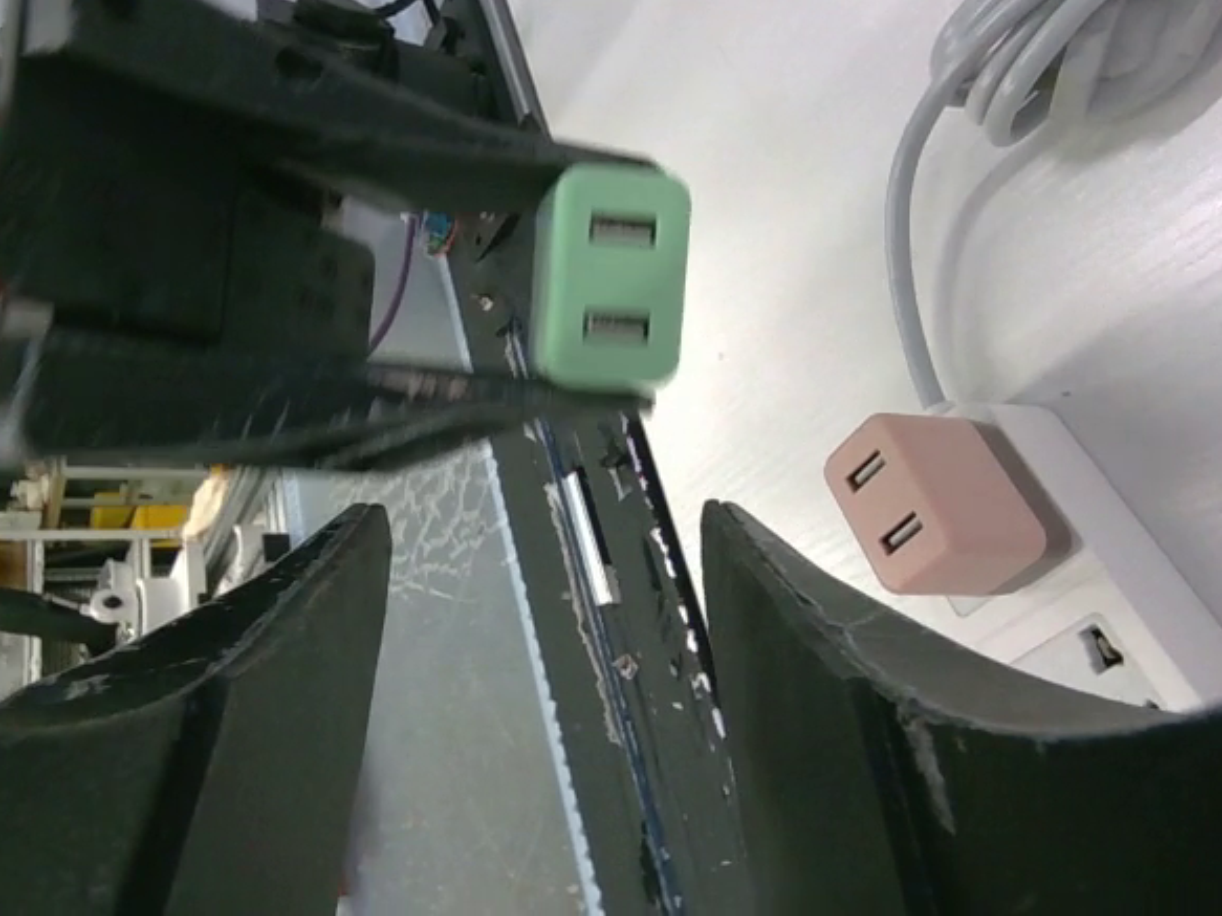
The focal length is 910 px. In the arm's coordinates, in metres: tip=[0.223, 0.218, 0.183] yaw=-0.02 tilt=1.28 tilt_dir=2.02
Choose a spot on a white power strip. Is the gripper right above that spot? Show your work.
White power strip: pixel (1114, 590)
Spot straight below the gripper: (913, 523)
Error right in the picture ~ 0.020 m
Error up in the picture ~ -0.016 m
Picture right, in the arm's axes = (cos(yaw), sin(yaw)) = (cos(-0.02), sin(-0.02)) = (1.000, -0.020)
Picture up, in the arm's axes = (-sin(yaw), cos(yaw)) = (0.020, 1.000)
Move = error right * picture right + error up * picture up = 0.020 * (1.000, -0.020) + (-0.016) * (0.020, 1.000) = (0.020, -0.016) m
New position = tip + move = (0.223, 0.218) + (0.020, -0.016) = (0.243, 0.202) m
Distance to move = sqrt(0.020**2 + (-0.016)**2) = 0.026 m
Lined up (within 0.02 m)? 0.026 >= 0.02, so no
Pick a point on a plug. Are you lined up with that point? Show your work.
Plug: pixel (613, 214)
Spot straight below the gripper: (913, 523)
Error right in the picture ~ 0.001 m
Error up in the picture ~ 0.055 m
Picture right, in the arm's axes = (cos(yaw), sin(yaw)) = (cos(-0.02), sin(-0.02)) = (1.000, -0.020)
Picture up, in the arm's axes = (-sin(yaw), cos(yaw)) = (0.020, 1.000)
Move = error right * picture right + error up * picture up = 0.001 * (1.000, -0.020) + 0.055 * (0.020, 1.000) = (0.002, 0.055) m
New position = tip + move = (0.223, 0.218) + (0.002, 0.055) = (0.225, 0.273) m
Distance to move = sqrt(0.002**2 + 0.055**2) = 0.055 m
Lined up (within 0.02 m)? 0.055 >= 0.02, so no
